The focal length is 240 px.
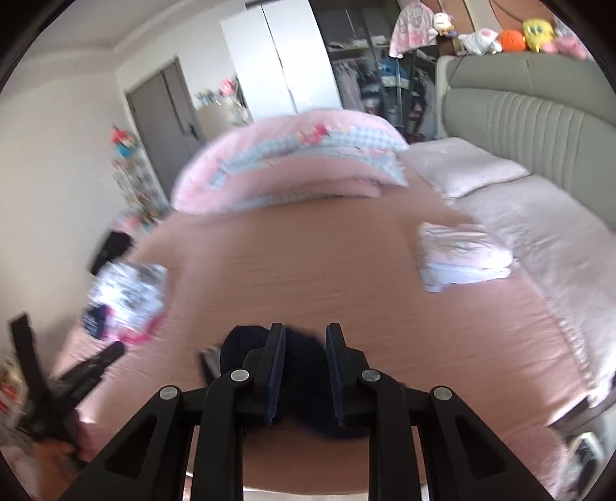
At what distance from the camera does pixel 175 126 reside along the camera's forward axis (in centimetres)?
211.4

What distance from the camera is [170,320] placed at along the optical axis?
548 mm

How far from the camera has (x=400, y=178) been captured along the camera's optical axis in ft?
2.477

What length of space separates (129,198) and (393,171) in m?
2.752

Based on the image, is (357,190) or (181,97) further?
(181,97)

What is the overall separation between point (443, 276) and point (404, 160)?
2.644 feet

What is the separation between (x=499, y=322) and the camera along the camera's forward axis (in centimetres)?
30.9

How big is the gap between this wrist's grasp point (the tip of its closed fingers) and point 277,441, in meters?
0.261

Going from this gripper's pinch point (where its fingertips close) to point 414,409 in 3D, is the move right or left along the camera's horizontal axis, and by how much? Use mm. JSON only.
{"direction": "right", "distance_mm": 34}

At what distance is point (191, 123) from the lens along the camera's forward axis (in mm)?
2105

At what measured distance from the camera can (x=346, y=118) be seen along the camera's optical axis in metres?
0.707

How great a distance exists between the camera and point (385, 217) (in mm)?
651

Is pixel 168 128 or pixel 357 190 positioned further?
pixel 168 128

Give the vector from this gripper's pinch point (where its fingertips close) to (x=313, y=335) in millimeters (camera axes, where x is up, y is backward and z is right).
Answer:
(-81, -281, 9)

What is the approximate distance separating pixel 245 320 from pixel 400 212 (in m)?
0.516

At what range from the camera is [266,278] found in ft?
1.895

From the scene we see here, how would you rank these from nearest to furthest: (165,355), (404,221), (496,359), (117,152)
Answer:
(496,359) < (165,355) < (404,221) < (117,152)

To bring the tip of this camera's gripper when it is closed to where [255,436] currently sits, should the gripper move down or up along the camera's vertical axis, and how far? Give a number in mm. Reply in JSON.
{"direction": "down", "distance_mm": 213}

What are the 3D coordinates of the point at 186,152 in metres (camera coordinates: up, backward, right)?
(1.380, -2.351, -1.449)

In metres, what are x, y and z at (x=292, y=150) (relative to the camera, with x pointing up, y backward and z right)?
(0.416, -0.779, -0.055)

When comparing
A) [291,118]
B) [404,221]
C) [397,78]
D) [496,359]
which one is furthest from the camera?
[397,78]

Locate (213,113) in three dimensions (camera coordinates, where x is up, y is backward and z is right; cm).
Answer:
(148.5, -182.8, -91.2)

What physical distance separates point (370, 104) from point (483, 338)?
2.069 m

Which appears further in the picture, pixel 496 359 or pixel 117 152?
pixel 117 152

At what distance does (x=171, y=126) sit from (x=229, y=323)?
279.0 centimetres

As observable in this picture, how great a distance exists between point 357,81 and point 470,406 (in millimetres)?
2188

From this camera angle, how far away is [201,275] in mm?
677
